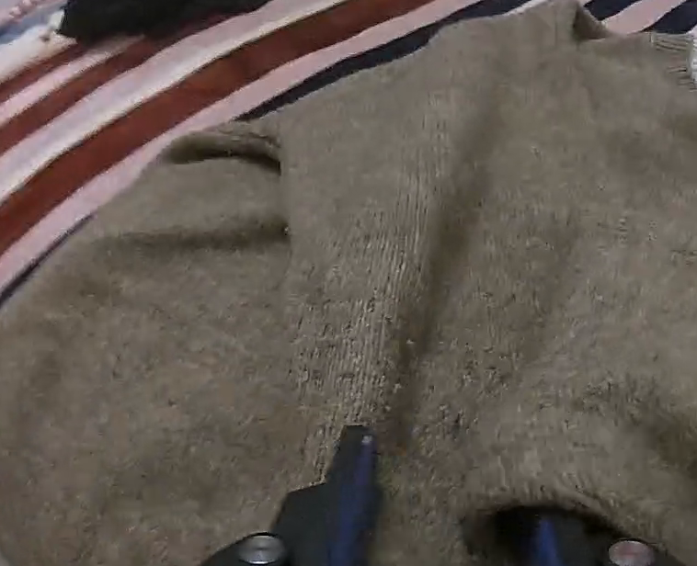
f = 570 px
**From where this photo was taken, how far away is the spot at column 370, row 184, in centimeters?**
Around 20.2 cm.

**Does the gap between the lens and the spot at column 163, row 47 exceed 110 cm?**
Nope.

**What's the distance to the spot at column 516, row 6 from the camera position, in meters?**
Maybe 0.434 m.

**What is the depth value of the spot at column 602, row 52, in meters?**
Around 0.318 m.

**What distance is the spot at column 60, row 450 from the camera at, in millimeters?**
Depth: 197 mm.

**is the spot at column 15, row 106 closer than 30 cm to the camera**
Nope.

